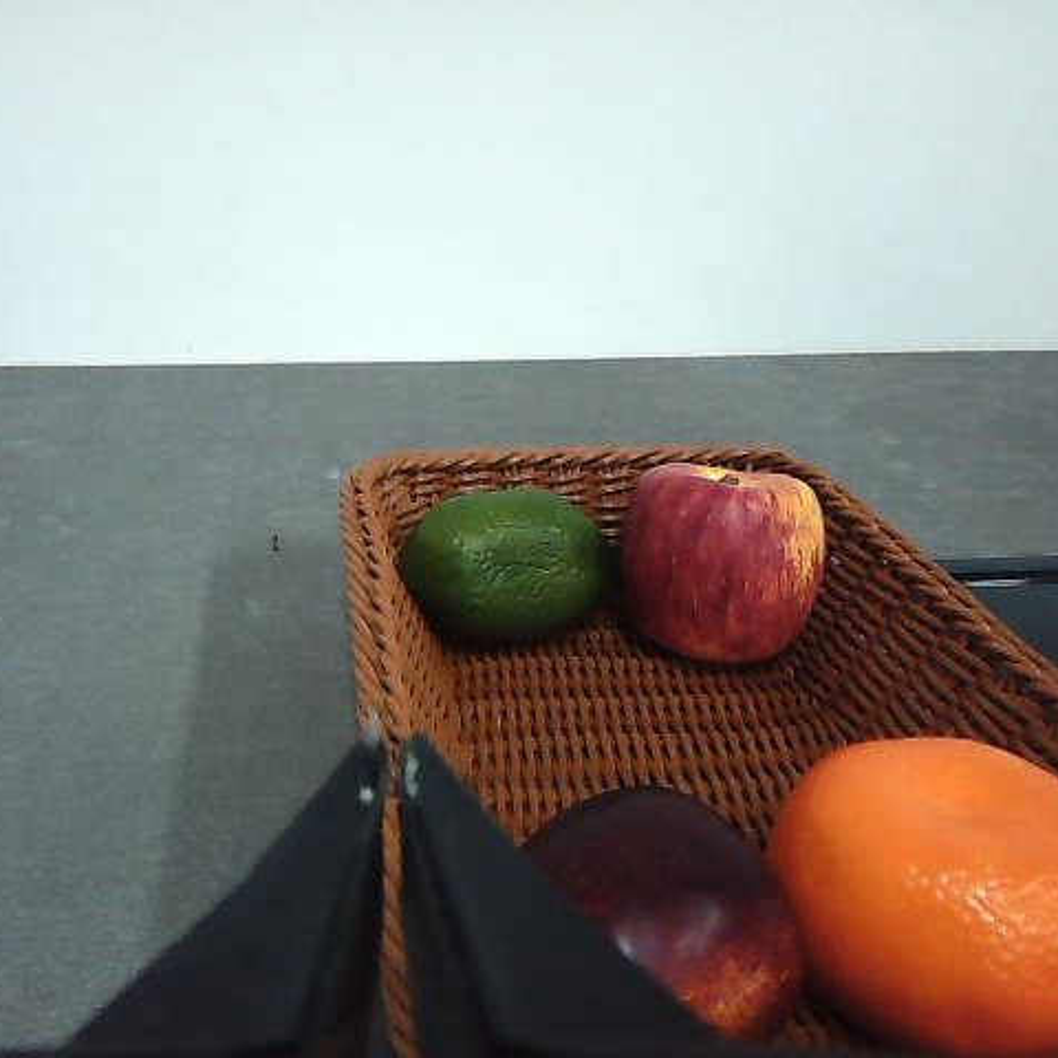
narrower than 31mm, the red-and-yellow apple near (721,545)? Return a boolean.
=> false
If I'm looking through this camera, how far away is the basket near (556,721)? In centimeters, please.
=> Along the camera's viewing axis, the basket near (556,721) is 34.2cm out.
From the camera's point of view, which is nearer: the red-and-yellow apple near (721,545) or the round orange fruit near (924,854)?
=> Between the red-and-yellow apple near (721,545) and the round orange fruit near (924,854), the one that comes first in depth is the round orange fruit.
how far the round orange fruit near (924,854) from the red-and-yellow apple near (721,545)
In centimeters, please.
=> Measured in 3D, the distance from the round orange fruit near (924,854) to the red-and-yellow apple near (721,545) is 14.0cm.
